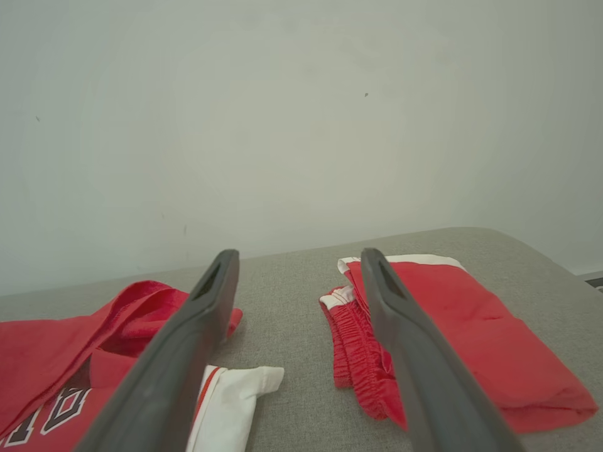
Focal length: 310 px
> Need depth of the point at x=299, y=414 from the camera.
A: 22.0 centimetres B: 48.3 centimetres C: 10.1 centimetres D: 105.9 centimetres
A
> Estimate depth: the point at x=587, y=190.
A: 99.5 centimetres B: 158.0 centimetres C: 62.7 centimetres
C
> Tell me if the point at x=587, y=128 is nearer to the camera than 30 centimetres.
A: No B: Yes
A
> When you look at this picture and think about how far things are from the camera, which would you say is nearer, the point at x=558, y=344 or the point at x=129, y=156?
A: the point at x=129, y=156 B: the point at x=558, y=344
B
